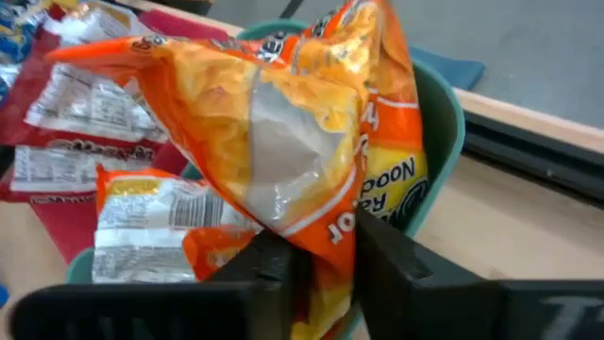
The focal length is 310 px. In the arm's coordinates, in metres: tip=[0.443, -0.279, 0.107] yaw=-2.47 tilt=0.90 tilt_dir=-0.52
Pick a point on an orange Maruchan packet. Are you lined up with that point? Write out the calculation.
Orange Maruchan packet: pixel (284, 133)
Spot straight below the gripper: (330, 222)
Gap right in the image ≈ 0.004 m
Gap up in the image ≈ 0.011 m
Image right, in the arm's axes = (cos(yaw), sin(yaw)) = (cos(-2.47), sin(-2.47)) = (-0.783, -0.622)
Image up, in the arm's axes = (-sin(yaw), cos(yaw)) = (0.622, -0.783)
Move = gap right × image right + gap up × image up = 0.004 × (-0.783, -0.622) + 0.011 × (0.622, -0.783) = (0.004, -0.011) m
Target = tip + move = (0.443, -0.279) + (0.004, -0.011) = (0.447, -0.290) m
Distance to move = √(0.004² + (-0.011)²) = 0.012 m
Lined up (within 0.02 m)? 0.012 < 0.02, so yes
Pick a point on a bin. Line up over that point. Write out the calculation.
Bin: pixel (442, 123)
Spot straight below the gripper: (330, 222)
Gap right in the image ≈ 0.044 m
Gap up in the image ≈ 0.046 m
Image right, in the arm's axes = (cos(yaw), sin(yaw)) = (cos(-2.47), sin(-2.47)) = (-0.783, -0.622)
Image up, in the arm's axes = (-sin(yaw), cos(yaw)) = (0.622, -0.783)
Move = gap right × image right + gap up × image up = 0.044 × (-0.783, -0.622) + 0.046 × (0.622, -0.783) = (-0.006, -0.063) m
Target = tip + move = (0.443, -0.279) + (-0.006, -0.063) = (0.437, -0.342) m
Distance to move = √((-0.006)² + (-0.063)²) = 0.063 m
Lined up before the move (within 0.02 m)? 0.063 ≥ 0.02, so no
